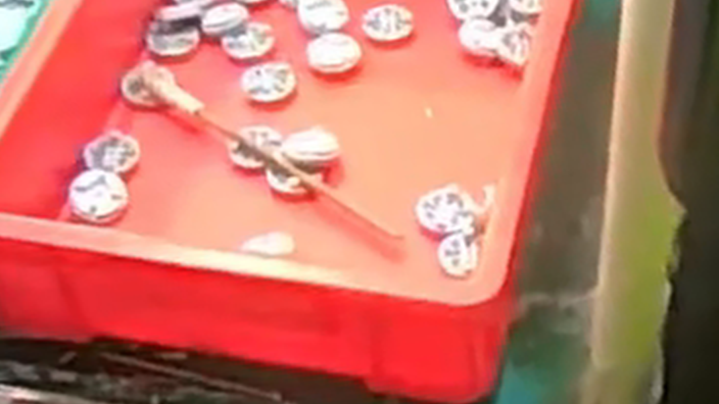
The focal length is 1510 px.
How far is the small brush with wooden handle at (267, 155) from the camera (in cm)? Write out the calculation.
Edges: (125, 74), (401, 240)
True size ≈ 17.4 cm
Apparent size = √((401 - 125)² + (240 - 74)²) = 322 px
Distance = focal length × true size / apparent size = 1510 × 17.4 / 322 = 81.6 cm
